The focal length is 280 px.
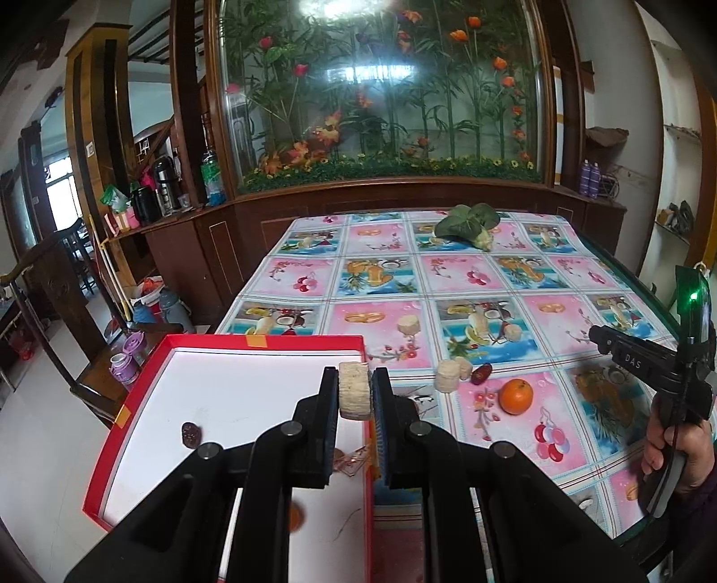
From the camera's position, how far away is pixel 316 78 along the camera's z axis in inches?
40.39

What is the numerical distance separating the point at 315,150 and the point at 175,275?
3.622ft

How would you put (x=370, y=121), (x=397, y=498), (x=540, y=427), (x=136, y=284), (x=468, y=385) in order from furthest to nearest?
(x=136, y=284), (x=370, y=121), (x=468, y=385), (x=540, y=427), (x=397, y=498)

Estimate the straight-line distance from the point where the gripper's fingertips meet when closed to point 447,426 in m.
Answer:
0.152

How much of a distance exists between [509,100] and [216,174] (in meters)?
1.637

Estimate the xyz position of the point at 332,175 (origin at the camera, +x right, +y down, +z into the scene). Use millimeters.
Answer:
(-119, -658, 1311)

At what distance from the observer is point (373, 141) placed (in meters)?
1.234

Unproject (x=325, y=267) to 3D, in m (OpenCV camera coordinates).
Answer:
(-0.056, -0.067, 0.505)

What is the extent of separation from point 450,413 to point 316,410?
0.648 ft

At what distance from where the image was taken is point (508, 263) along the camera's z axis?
1.537ft

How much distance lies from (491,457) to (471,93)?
5.243 feet

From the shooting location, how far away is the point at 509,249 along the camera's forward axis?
0.518 meters

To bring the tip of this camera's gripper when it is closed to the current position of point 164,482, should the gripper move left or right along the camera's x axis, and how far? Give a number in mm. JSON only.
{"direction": "left", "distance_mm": 50}

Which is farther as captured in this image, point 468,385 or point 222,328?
point 222,328

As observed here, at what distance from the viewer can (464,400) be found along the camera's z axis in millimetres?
249

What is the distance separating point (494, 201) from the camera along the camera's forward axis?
125.7 centimetres

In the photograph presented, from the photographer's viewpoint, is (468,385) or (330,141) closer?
(468,385)

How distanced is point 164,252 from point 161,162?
0.601 m

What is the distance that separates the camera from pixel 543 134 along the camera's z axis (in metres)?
1.059

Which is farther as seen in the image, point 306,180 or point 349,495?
point 306,180

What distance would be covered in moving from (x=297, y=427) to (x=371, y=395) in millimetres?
37

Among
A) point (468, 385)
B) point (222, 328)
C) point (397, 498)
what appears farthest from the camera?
point (222, 328)

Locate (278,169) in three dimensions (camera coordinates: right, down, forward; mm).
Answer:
(-410, -706, 1297)

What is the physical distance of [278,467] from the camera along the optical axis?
0.060 metres

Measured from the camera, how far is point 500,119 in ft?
3.611

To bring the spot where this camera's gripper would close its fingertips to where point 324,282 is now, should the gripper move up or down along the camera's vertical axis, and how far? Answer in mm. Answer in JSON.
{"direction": "up", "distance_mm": 70}

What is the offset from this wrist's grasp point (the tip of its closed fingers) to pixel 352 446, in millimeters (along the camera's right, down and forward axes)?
(-3, 90, 88)
